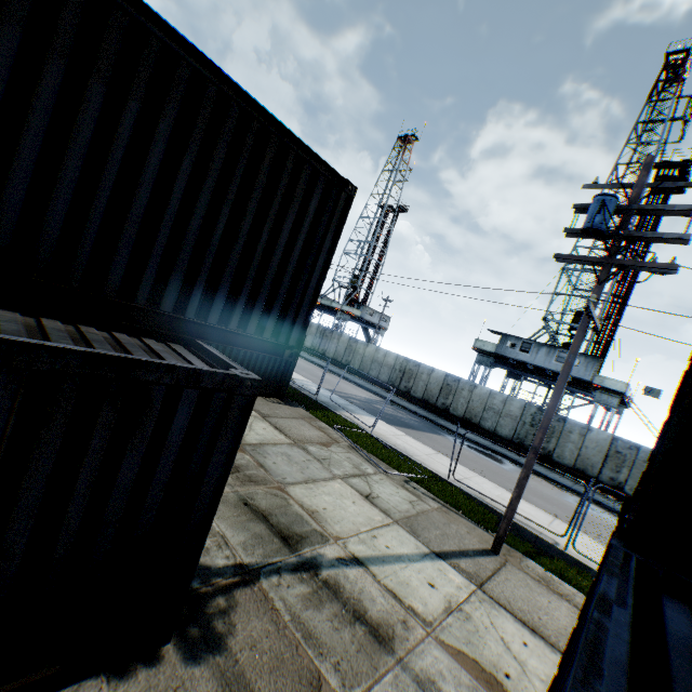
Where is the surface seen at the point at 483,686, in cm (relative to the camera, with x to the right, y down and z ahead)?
(182, 450, 457)

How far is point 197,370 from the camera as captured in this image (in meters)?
3.10

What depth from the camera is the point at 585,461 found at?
20.8m

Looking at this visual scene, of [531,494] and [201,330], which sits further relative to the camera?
[531,494]

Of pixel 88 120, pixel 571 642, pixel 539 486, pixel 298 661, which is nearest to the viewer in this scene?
pixel 571 642

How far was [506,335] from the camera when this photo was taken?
28625 millimetres

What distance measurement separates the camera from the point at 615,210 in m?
8.27

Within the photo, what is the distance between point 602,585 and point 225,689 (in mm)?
3763

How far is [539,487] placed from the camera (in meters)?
17.1

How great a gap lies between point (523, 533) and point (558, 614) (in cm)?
410

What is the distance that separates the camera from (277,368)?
14.6 meters

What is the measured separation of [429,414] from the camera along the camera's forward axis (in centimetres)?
2617

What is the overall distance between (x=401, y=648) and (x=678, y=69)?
4722 centimetres

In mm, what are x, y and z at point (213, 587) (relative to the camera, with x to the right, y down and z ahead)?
(-1750, 3192, 4570)

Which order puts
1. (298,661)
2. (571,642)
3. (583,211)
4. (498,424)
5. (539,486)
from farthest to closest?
(498,424)
(539,486)
(583,211)
(298,661)
(571,642)

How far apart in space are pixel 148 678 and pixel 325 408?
13.5 meters

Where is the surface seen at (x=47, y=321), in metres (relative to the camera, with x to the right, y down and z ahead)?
(-2.81, -0.23, 3.26)

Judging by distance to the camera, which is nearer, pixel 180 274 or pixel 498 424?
pixel 180 274

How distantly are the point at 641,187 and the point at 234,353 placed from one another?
41.6 ft

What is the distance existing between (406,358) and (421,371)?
191cm

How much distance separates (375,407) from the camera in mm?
22453

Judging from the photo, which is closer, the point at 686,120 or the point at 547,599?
the point at 547,599

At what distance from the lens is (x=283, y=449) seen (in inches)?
389
